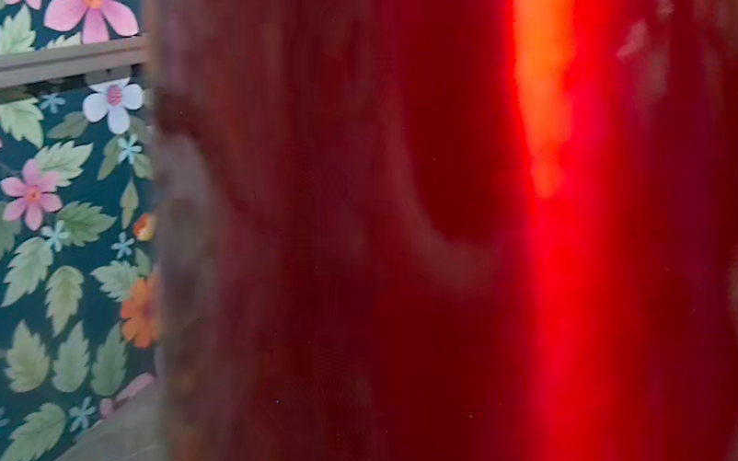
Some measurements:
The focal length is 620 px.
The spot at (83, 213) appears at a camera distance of 0.826 m.
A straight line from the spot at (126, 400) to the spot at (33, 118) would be 0.356 m long.
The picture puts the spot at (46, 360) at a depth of 0.817 m.
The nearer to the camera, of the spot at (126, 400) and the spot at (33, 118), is the spot at (33, 118).
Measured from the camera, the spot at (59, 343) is 0.828 m away.
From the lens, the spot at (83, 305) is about 0.846 m away.
